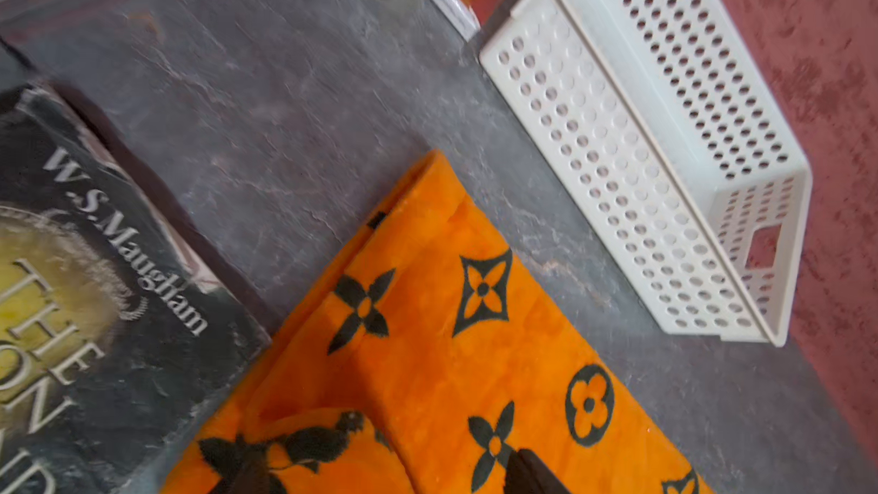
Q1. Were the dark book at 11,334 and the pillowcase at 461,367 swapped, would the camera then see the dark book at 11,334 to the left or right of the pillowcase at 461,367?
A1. right

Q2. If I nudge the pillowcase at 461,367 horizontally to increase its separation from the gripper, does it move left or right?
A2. right

